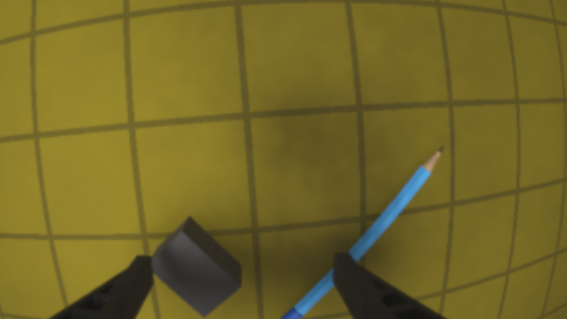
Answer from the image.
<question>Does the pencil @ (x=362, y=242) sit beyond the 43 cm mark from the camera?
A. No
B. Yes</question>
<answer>A</answer>
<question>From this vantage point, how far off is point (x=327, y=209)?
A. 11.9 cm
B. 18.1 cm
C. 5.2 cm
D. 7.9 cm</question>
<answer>B</answer>
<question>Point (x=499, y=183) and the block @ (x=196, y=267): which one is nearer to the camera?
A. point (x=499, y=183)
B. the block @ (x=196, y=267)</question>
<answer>B</answer>
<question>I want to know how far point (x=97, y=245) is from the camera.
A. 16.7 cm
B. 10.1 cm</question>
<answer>A</answer>
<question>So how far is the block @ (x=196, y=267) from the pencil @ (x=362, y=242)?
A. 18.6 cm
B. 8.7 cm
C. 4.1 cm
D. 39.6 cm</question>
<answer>B</answer>
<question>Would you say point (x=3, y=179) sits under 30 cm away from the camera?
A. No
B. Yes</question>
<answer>B</answer>
